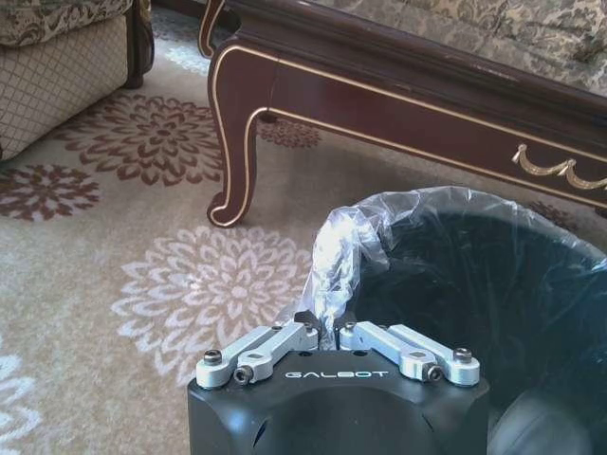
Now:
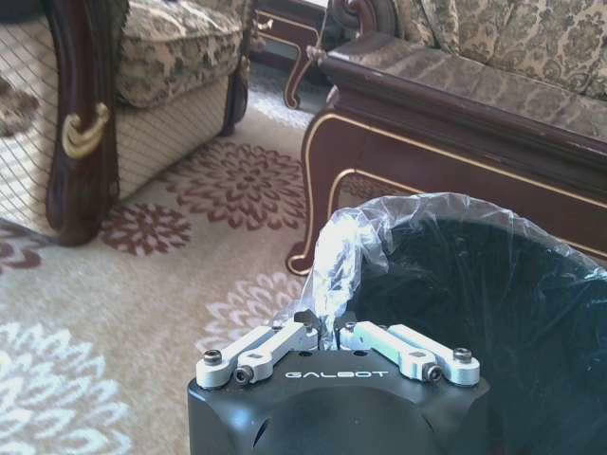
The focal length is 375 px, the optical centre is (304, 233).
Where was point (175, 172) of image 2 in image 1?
[76, 128]
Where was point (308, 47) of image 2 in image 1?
out of view
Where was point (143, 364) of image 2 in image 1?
[50, 334]
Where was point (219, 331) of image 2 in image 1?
[138, 291]
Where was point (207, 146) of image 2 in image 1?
[112, 100]
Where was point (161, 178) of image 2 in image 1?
[59, 136]
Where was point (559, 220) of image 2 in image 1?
[468, 147]
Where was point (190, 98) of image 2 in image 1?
[78, 39]
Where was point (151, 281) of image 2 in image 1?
[53, 246]
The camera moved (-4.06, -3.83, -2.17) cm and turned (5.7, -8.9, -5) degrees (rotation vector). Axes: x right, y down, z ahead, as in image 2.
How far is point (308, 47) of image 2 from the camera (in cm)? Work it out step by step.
In image 1: out of view, so can't triangulate
Estimated depth ≈ 171.2 cm
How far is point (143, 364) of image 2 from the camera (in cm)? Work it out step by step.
In image 1: (50, 334)
Lens distortion: small
With the camera's turn undone = (50, 334) rotated by (-5.7, 8.9, 5) degrees = (113, 345)
Parallax in x = 113 - 143 = -30 px
Pixels from centre = 113 - 304 = -191 px
Depth = (focal length · move right - pixels from centre · move ahead) / parallax = (375 · (-4.06) - (-191) · (-2.17)) / (-30) = (-1522.5 - 414.47) / (-30) = -1936.97 / (-30) = 64.6 cm
